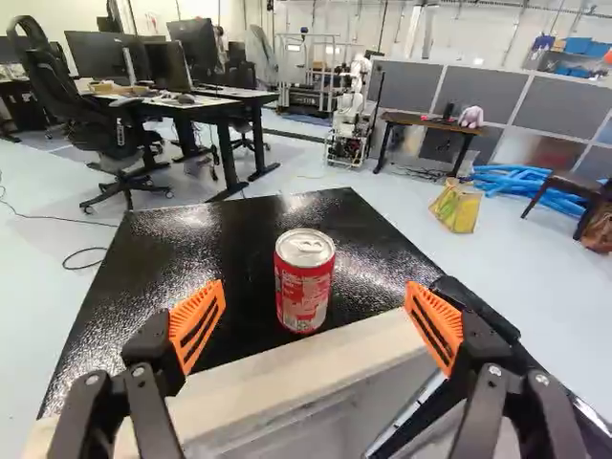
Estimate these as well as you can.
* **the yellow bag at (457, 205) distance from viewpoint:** 6 feet
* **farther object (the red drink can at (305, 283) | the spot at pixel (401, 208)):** the spot at pixel (401, 208)
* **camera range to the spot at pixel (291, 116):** 18 feet
